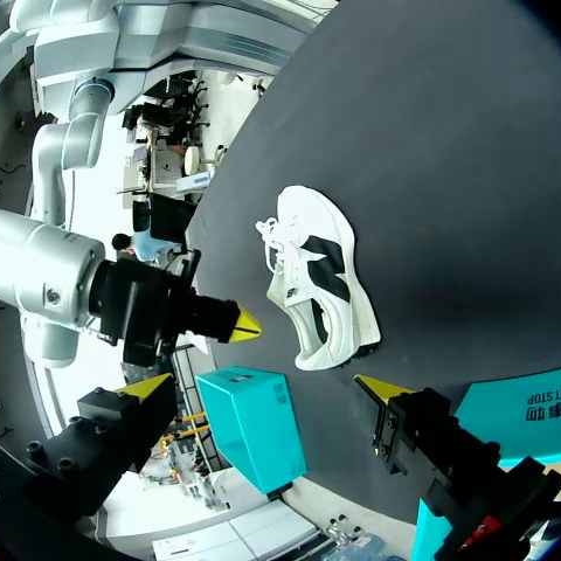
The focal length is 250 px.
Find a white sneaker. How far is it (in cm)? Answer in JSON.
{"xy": [314, 286], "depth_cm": 30.7}
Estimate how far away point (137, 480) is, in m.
2.279
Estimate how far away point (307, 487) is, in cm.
190.1
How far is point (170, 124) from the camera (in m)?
2.819
